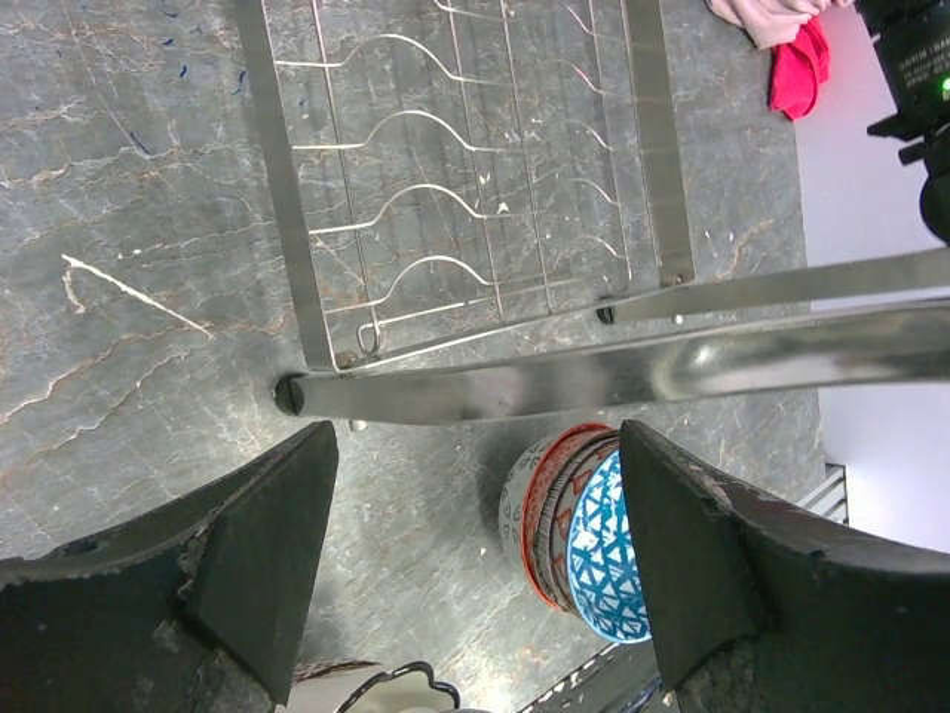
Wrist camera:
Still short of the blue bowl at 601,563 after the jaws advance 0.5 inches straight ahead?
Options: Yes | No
Yes
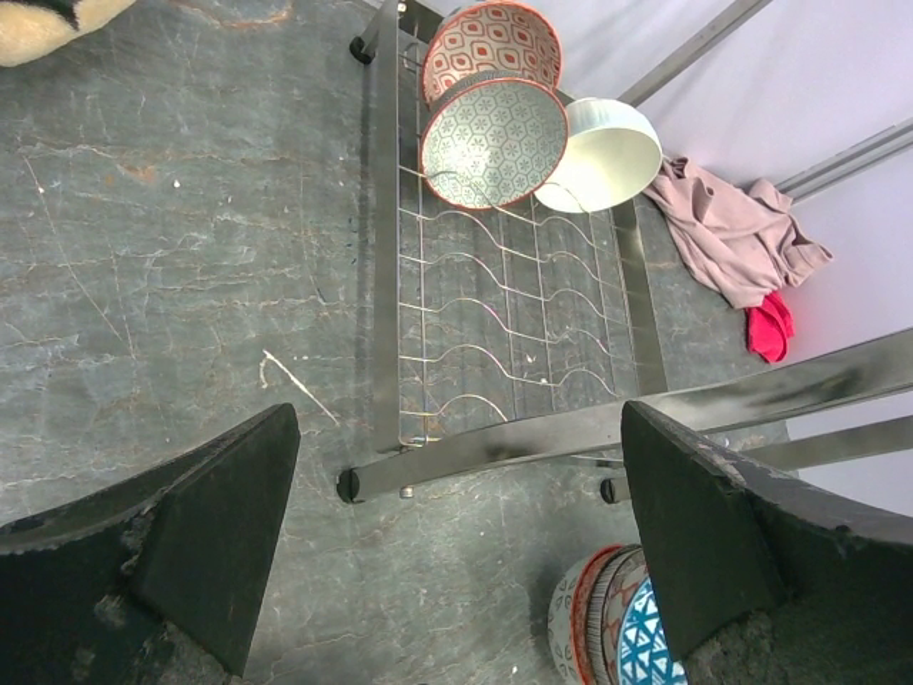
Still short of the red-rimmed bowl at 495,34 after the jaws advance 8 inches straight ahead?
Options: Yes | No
Yes
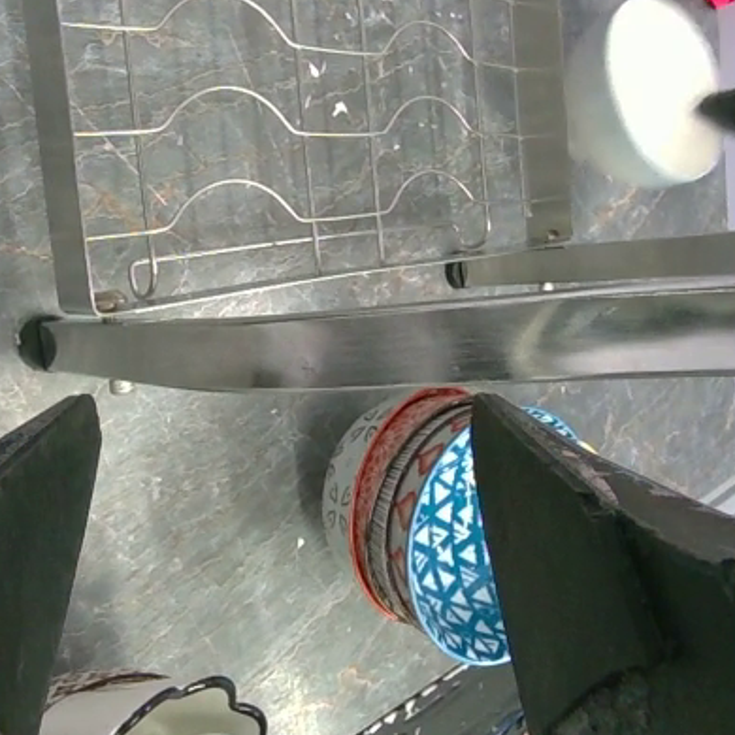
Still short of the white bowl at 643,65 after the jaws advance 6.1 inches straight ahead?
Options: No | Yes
Yes
